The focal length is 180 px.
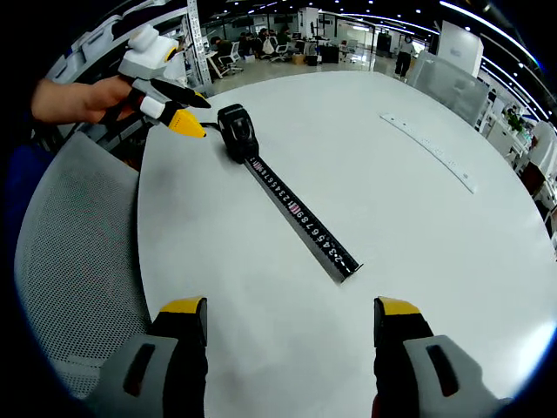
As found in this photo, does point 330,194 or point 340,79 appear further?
point 340,79

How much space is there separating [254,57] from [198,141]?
5.596 metres

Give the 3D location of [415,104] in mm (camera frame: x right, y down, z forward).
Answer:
(462, -385, 449)

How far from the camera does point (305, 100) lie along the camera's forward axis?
1.399 feet

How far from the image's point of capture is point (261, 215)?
0.767 feet

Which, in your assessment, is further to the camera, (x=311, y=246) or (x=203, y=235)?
(x=203, y=235)

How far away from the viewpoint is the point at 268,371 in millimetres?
133

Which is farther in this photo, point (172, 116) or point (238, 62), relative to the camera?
point (238, 62)

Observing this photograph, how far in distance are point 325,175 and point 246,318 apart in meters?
0.217

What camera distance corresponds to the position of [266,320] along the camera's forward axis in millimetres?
164

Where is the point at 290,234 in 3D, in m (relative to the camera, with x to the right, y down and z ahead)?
(0.006, 0.025, 0.217)

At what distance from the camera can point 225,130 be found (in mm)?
259

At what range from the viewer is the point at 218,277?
191 mm

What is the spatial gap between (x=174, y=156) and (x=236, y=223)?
0.789 ft

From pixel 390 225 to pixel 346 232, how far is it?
0.064 meters

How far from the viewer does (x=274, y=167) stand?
0.922ft

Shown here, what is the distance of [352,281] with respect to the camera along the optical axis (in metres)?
0.181

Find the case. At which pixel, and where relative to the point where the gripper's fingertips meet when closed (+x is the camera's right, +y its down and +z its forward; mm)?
(237, 130), offset (-77, -187, 126)
